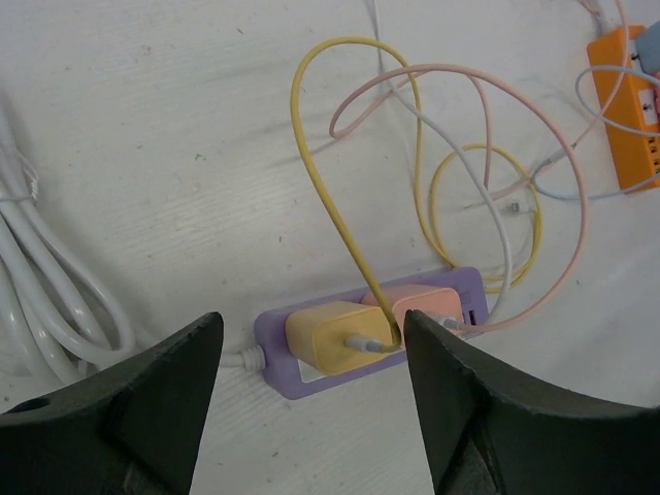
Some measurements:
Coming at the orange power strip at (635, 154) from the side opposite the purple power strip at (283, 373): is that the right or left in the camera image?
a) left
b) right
b)
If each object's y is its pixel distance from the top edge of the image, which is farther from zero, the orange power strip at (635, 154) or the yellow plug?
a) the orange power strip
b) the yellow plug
b)
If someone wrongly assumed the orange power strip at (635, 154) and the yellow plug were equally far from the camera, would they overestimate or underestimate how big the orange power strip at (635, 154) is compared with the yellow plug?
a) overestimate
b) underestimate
b)
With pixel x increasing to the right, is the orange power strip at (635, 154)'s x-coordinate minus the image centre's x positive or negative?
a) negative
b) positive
b)
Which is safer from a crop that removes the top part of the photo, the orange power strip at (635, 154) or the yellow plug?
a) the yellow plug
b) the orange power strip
a)
